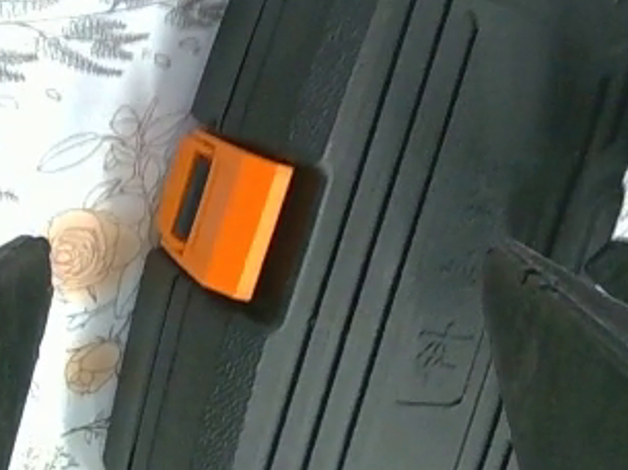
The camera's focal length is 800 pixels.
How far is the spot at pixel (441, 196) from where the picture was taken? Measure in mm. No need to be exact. About 224 mm
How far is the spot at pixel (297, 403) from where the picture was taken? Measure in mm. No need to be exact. About 215 mm
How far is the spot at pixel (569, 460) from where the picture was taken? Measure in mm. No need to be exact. About 112 mm
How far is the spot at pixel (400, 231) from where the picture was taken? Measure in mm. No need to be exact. About 219 mm
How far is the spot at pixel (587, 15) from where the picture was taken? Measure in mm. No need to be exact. About 237 mm
